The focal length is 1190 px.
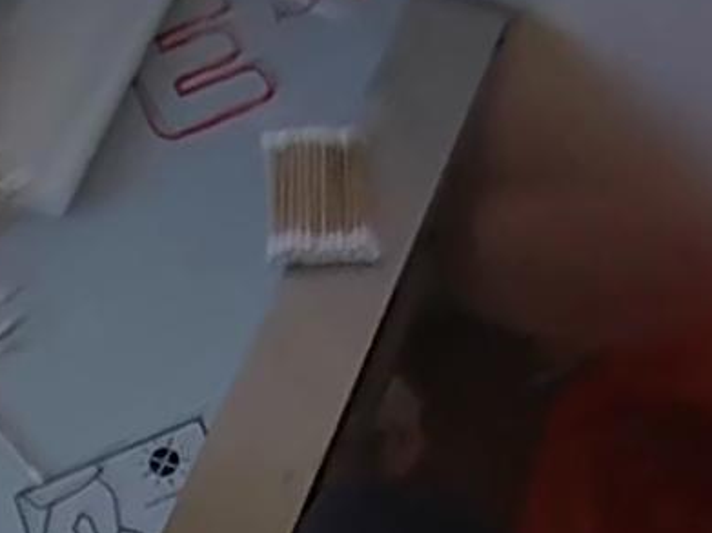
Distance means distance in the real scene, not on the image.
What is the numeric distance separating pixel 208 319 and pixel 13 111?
0.155 meters

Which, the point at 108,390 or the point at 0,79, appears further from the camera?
the point at 0,79

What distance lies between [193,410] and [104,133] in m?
0.163

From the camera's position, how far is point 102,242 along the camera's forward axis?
616 millimetres

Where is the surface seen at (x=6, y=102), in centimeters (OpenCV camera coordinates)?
(-18.3, -8.6, 63.4)

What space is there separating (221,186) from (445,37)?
15.2cm

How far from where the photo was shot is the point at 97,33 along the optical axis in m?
0.665

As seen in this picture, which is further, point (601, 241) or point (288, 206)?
point (601, 241)

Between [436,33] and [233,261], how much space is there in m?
0.173

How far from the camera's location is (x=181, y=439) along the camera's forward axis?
572 mm

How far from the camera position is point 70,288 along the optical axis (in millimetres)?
606

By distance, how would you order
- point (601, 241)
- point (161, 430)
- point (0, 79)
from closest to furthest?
point (161, 430) < point (0, 79) < point (601, 241)

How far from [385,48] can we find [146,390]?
8.99 inches

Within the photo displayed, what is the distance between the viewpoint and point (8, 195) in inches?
24.26

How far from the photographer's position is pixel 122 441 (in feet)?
1.878

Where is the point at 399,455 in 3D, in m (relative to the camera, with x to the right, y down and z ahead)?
(0.038, 0.165, 1.034)

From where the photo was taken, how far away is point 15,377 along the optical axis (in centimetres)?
58.8

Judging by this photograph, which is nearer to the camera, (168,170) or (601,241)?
(168,170)

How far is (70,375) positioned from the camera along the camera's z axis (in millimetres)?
588

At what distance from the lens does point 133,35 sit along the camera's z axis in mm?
668

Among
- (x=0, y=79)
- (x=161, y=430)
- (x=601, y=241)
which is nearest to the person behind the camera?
(x=161, y=430)

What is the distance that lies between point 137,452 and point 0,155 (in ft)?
0.567

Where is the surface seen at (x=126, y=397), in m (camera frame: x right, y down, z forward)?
(-0.111, 0.064, 0.583)
